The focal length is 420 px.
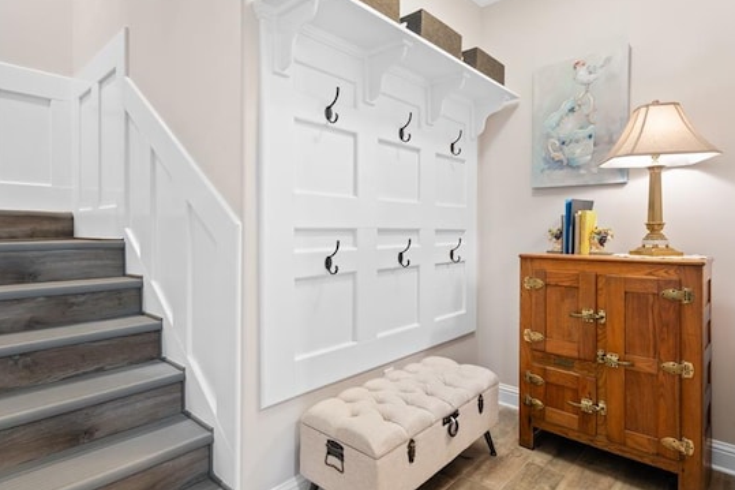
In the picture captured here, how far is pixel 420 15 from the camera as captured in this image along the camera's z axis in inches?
78.3

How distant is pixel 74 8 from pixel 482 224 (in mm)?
3173

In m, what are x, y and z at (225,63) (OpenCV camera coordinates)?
(-0.54, -0.69, 1.55)

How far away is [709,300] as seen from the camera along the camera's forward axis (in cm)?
211

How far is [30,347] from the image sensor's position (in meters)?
1.53

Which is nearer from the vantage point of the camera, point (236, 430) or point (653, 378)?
point (236, 430)

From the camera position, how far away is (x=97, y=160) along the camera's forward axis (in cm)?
240

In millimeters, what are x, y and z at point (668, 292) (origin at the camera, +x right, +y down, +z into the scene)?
(1264, 199, 1847)

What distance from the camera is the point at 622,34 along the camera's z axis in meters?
2.38

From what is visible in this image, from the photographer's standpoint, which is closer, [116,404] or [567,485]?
[116,404]

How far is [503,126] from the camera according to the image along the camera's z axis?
283 centimetres

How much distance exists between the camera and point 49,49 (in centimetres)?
269

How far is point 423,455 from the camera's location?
1670 millimetres

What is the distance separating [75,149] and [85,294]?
1297 mm

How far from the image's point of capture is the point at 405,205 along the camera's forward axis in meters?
2.27

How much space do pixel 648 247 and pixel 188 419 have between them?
7.15 feet

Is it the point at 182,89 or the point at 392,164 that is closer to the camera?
the point at 182,89

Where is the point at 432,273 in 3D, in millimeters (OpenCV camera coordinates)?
(380, 167, 2507)

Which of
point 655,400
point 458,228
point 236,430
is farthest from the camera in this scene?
point 458,228

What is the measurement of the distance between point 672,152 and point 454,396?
142 centimetres

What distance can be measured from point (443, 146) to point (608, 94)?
92 cm

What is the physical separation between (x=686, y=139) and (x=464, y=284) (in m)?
1.38

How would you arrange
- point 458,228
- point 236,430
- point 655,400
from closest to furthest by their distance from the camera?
1. point 236,430
2. point 655,400
3. point 458,228
